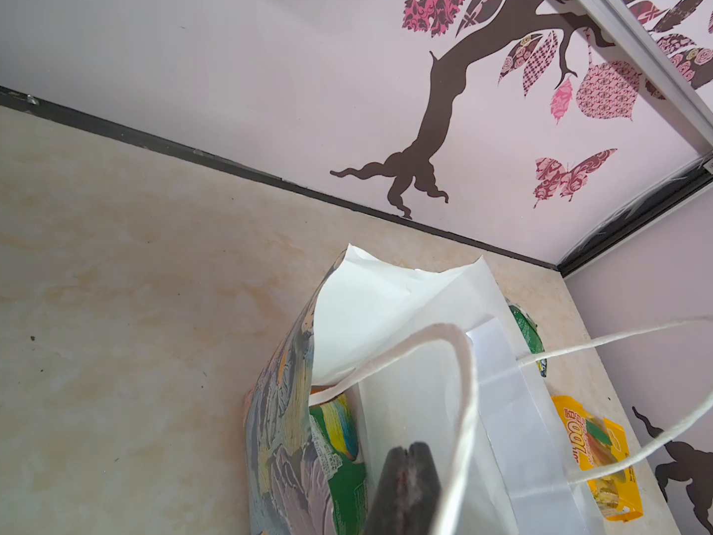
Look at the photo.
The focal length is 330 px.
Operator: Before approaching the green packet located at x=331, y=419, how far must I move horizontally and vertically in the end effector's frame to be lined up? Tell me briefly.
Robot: Go 7.1 cm left and 18.2 cm down.
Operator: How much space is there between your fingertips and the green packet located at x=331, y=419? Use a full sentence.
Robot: The straight-line distance between the gripper tips and the green packet located at x=331, y=419 is 26.6 cm.
